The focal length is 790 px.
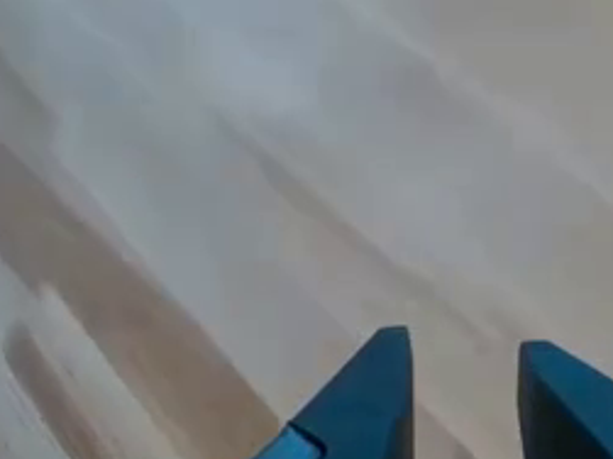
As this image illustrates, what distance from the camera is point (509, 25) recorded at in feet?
0.87

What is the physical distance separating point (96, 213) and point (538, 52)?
20.9 centimetres

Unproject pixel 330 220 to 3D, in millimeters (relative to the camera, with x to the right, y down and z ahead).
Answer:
(10, -3, 296)

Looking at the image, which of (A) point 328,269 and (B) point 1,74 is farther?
(B) point 1,74

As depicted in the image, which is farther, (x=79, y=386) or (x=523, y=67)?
(x=79, y=386)

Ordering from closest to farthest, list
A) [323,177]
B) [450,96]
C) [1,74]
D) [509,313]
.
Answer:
[509,313], [450,96], [323,177], [1,74]

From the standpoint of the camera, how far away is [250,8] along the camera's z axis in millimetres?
335

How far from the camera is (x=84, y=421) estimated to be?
354 millimetres

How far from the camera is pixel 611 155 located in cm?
23.9

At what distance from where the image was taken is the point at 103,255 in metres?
0.36

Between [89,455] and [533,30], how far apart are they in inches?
9.82

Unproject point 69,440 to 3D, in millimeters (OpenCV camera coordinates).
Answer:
(-100, 91, 356)

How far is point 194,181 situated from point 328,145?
2.62 inches

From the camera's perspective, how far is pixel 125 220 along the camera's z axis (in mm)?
357

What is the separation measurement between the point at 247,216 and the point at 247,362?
57 millimetres

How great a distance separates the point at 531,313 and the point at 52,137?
250mm

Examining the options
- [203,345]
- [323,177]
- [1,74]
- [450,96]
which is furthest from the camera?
[1,74]

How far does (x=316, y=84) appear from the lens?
0.31 metres

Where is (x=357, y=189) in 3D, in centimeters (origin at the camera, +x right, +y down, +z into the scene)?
(2.0, -1.5, 29.1)

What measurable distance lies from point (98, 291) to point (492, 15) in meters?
0.20

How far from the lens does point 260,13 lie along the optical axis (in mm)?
331

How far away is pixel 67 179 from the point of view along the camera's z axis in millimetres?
383

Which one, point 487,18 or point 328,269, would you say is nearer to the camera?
point 487,18
